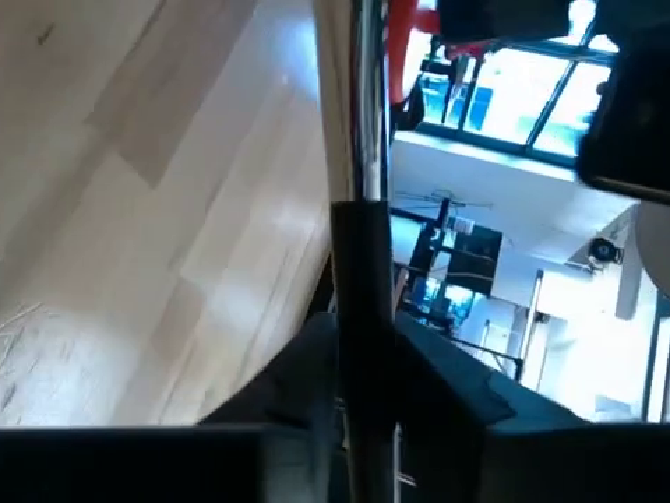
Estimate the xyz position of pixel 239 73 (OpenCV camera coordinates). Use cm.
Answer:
(-4.3, -8.0, 20.1)

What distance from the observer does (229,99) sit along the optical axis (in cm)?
20.0

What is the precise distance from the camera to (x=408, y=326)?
0.096 metres

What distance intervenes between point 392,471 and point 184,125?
0.464 ft

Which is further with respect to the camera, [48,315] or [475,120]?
[475,120]

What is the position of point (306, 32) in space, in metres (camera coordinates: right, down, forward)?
(-0.017, -0.127, 0.261)

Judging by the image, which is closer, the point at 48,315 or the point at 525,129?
the point at 48,315

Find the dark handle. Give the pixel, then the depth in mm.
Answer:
(358, 266), 89 mm

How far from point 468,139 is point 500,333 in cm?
161.8

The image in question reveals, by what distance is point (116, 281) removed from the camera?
6.36 inches

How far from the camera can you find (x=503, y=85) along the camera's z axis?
3159 millimetres

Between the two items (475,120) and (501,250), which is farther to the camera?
(501,250)

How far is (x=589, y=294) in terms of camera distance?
3822 mm

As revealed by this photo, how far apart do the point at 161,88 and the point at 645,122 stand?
153mm

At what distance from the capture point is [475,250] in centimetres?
368.6

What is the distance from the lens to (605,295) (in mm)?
3752

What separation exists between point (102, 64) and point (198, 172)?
2.76 inches

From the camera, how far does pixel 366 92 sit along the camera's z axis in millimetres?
82
